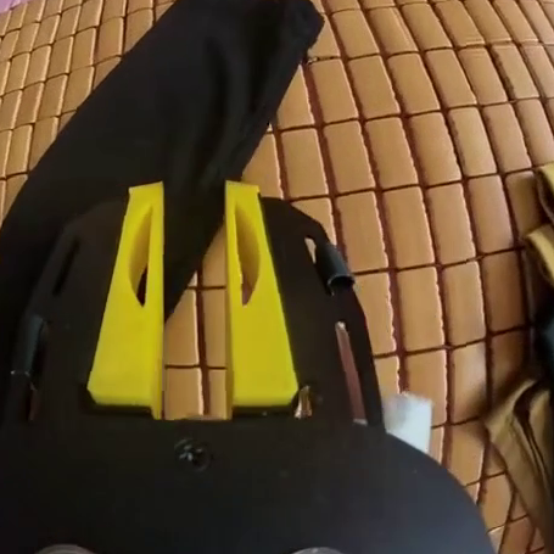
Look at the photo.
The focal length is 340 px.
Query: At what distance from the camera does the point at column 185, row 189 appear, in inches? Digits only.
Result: 6.2
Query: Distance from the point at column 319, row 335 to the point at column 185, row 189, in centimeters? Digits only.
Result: 11.0
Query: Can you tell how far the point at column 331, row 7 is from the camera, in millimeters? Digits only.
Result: 156
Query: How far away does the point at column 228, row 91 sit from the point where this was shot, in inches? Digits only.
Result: 6.1
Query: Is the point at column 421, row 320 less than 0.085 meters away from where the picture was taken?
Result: no
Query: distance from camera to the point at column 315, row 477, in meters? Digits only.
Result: 0.053
